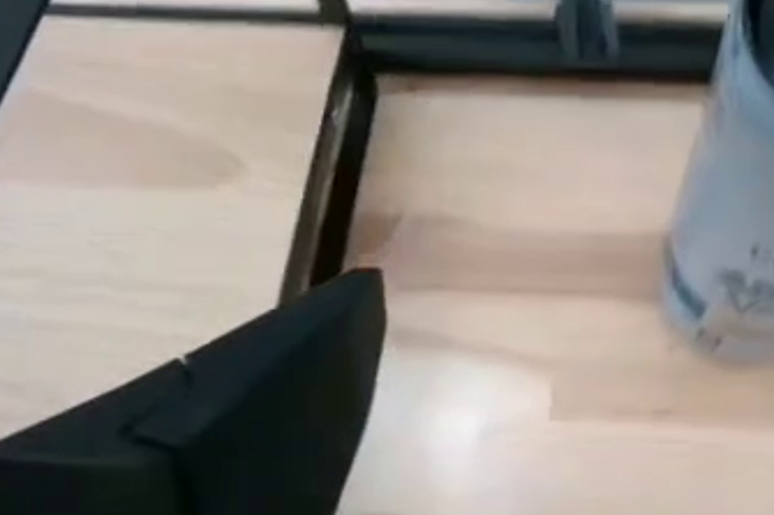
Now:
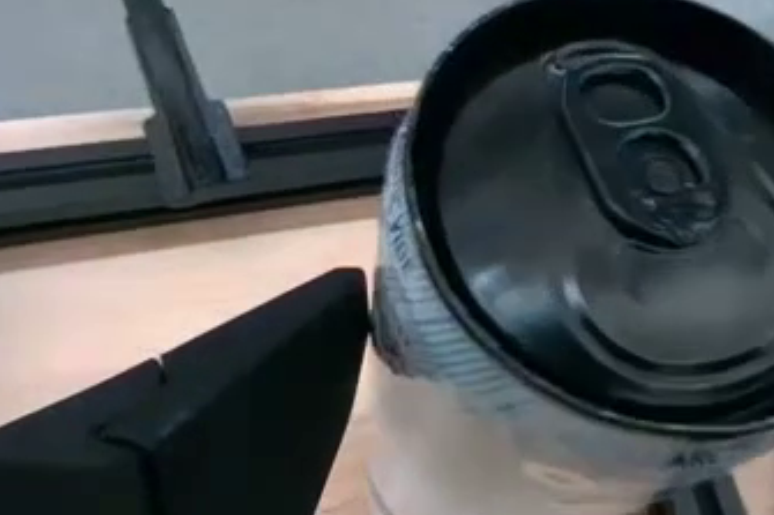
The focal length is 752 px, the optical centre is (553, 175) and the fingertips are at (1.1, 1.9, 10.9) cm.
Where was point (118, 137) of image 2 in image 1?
[538, 16]
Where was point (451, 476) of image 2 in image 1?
[734, 212]
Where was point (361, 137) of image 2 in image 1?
[695, 39]
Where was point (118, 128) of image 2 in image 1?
[539, 9]
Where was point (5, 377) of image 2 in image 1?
[450, 159]
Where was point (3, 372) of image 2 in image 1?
[447, 157]
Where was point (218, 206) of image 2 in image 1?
[596, 74]
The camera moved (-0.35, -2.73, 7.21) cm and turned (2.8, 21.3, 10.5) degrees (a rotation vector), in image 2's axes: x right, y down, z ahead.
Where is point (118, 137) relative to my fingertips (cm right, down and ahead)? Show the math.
In image 1: (538, 16)
Lens distortion: small
With the camera's turn undone = (538, 16) rotated by (-2.8, -21.3, -10.5) degrees = (217, 75)
Shift in x = 217 - 118 = 99 px
Pixels from centre = 217 - 553 = -336 px
Depth = (focal length * move right - pixels from centre * move ahead) / shift = (752 * (-0.35) - (-336) * 7.21) / 99 = (-263.2 - (-2422.56)) / 99 = 2159.36 / 99 = 21.8 cm
Right of the camera = (x - centre x) * depth / focal length = (118 - 553) * 21.8 / 752 = -12.6 cm
Down from the camera = (y - centre y) * depth / focal length = (137 - 175) * 21.8 / 752 = -1.1 cm
From the fingertips = (right, down, depth) - fingertips = (-12.6, -1.1, 21.8) - (1.1, 1.9, 10.9) = (-13.7, -3.0, 10.9) cm
Would closing now pinch that exact spot? no
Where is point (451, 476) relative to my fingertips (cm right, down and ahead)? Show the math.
In image 1: (734, 212)
Lens distortion: small
With the camera's turn undone = (734, 212) rotated by (-2.8, -21.3, -10.5) degrees = (459, 241)
Shift in y = 241 - 476 = -235 px
Pixels from centre = 241 - 175 = 66 px
Depth = (focal length * move down - pixels from centre * move ahead) / shift = (752 * (-2.73) - 66 * 7.21) / (-235) = (-2052.96 - 475.86) / (-235) = -2528.82 / (-235) = 10.8 cm
Right of the camera = (x - centre x) * depth / focal length = (451 - 553) * 10.8 / 752 = -1.5 cm
Down from the camera = (y - centre y) * depth / focal length = (476 - 175) * 10.8 / 752 = 4.3 cm
From the fingertips = (right, down, depth) - fingertips = (-1.5, 4.3, 10.8) - (1.1, 1.9, 10.9) = (-2.6, 2.4, -0.1) cm
Would closing now pinch that exact spot? no
